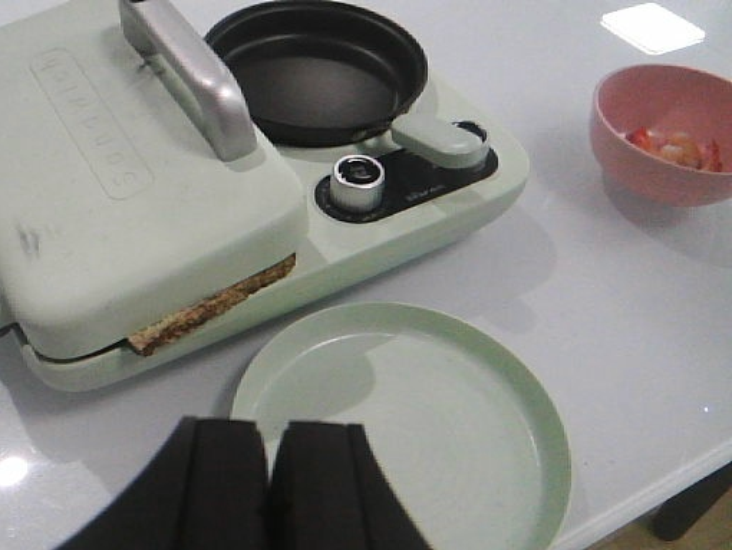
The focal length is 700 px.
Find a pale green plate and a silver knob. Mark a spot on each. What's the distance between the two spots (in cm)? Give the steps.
Pale green plate: at (465, 431), depth ≈ 40.5 cm
Silver knob: at (356, 180), depth ≈ 42.9 cm
Offset across the image ≈ 16.0 cm
Depth offset = 42.9 - 40.5 = 2.4 cm
Straight-line distance = sqrt(offset across the image^2 + depth offset^2) = sqrt(16.0^2 + 2.4^2) = 16.2 cm
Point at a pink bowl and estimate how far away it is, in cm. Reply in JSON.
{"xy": [666, 99], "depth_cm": 56.2}
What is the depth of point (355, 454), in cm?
10.6
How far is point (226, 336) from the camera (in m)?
0.412
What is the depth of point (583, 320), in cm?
46.8
